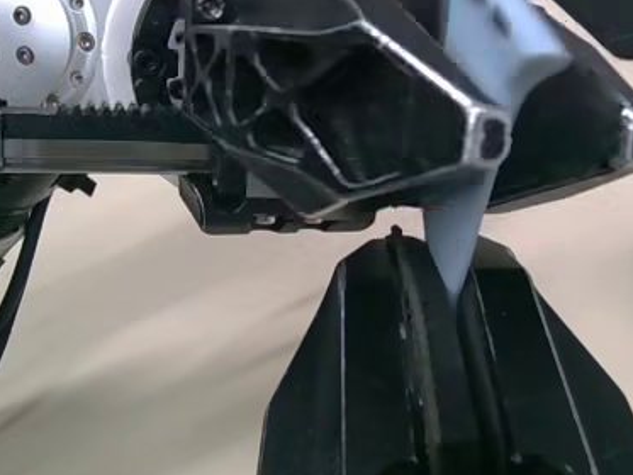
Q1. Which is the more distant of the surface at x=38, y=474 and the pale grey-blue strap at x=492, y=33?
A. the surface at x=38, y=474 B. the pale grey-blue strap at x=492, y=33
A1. A

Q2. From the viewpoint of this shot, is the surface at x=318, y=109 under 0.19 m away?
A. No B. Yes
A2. B

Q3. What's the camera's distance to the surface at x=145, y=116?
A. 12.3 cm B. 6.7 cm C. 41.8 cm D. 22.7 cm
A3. A

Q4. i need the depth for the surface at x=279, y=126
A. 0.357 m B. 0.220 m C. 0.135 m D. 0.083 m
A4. D

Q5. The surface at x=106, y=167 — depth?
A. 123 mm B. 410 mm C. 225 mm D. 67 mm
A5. A

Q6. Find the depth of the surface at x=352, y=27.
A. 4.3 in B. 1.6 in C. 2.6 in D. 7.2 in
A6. C

